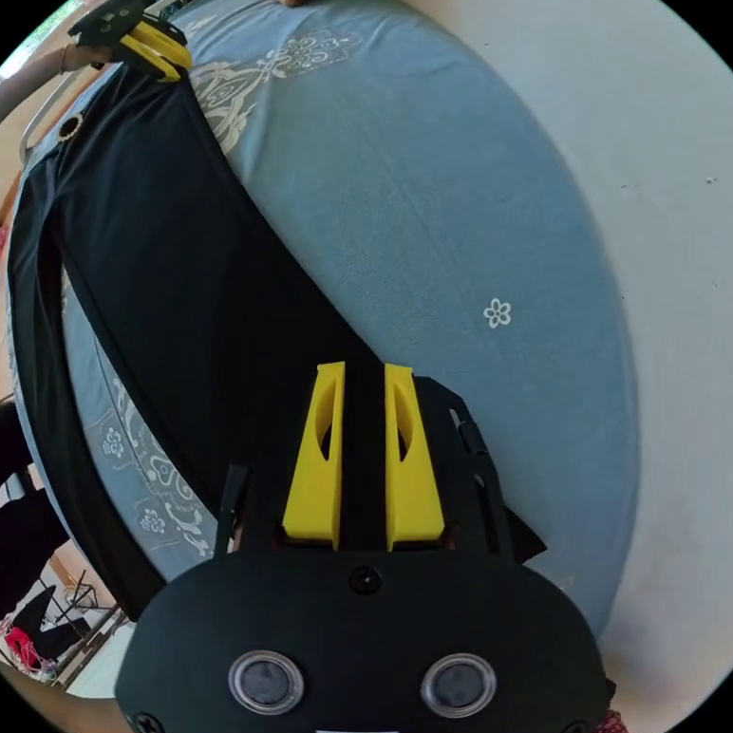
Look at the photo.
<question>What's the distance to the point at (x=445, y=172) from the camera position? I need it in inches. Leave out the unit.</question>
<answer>6.0</answer>
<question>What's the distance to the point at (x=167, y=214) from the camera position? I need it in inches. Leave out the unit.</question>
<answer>6.8</answer>
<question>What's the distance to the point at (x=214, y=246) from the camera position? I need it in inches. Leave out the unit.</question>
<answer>6.8</answer>
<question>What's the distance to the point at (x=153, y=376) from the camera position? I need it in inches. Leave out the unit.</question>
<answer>7.2</answer>
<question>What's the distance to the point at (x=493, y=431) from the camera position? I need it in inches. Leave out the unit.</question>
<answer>6.7</answer>
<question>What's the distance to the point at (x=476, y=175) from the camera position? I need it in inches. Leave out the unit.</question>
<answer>5.9</answer>
